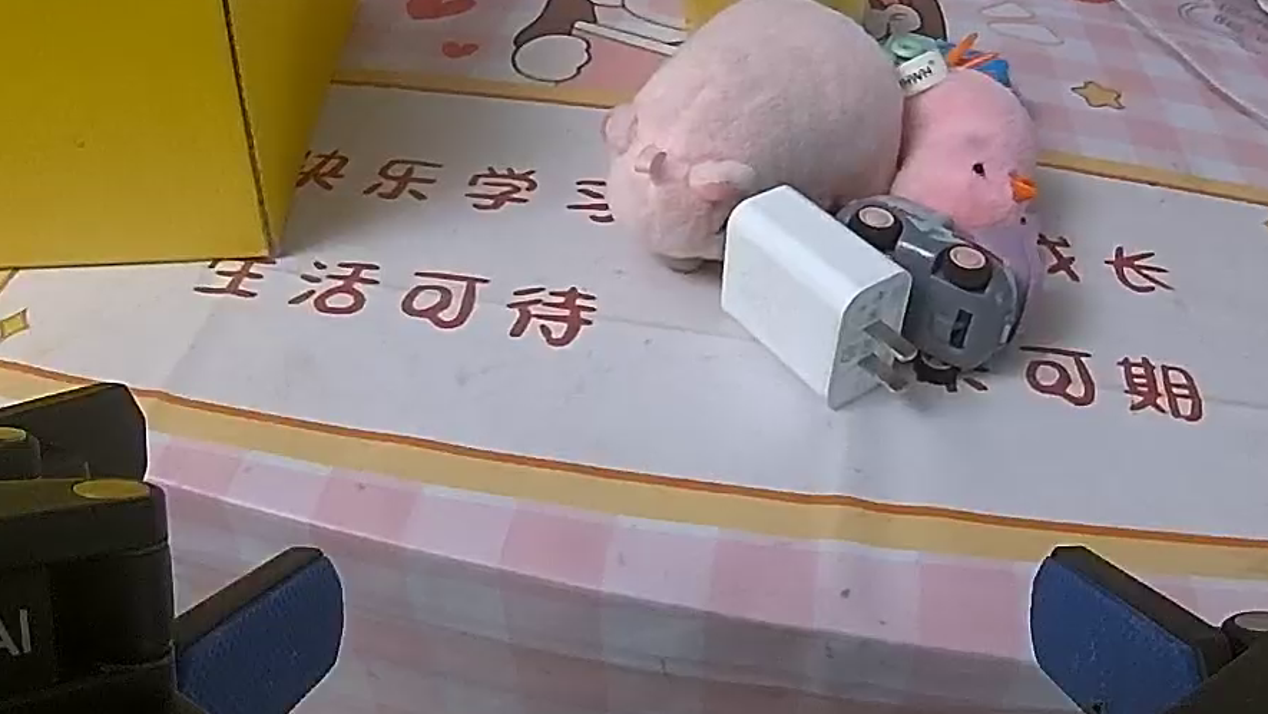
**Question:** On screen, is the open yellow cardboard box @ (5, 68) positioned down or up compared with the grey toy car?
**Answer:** Up.

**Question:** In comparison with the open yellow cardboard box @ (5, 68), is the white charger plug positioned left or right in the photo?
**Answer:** Right.

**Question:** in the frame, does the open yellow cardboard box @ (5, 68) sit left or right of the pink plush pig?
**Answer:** Left.

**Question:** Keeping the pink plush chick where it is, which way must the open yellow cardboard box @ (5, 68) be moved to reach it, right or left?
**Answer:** Right.

